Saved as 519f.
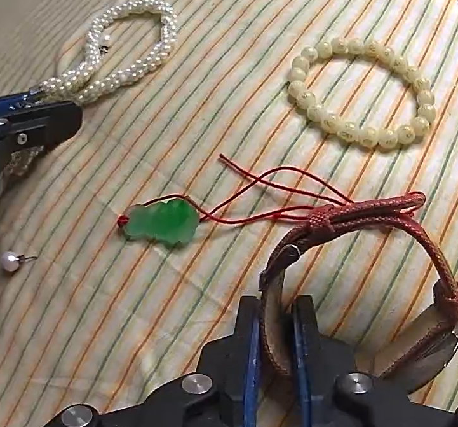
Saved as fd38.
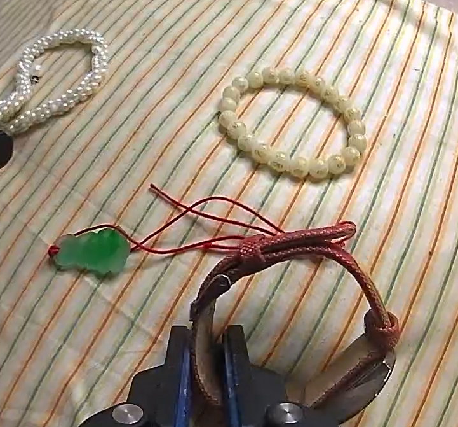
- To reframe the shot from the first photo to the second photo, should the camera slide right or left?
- right
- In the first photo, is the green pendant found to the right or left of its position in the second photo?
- right
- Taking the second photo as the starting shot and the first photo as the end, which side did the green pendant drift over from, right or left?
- left
